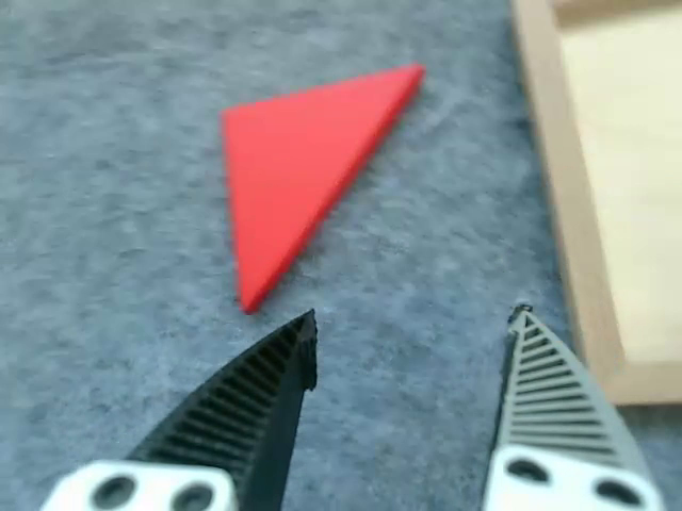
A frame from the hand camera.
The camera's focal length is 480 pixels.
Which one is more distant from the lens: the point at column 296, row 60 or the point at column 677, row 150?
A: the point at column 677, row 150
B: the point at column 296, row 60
B
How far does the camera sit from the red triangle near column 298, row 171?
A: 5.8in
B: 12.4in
A
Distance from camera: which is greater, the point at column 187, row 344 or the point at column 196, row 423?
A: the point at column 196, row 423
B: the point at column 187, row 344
B
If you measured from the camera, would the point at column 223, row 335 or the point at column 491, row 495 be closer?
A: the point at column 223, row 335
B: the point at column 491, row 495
B
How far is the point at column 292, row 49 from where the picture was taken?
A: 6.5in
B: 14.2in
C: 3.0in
A
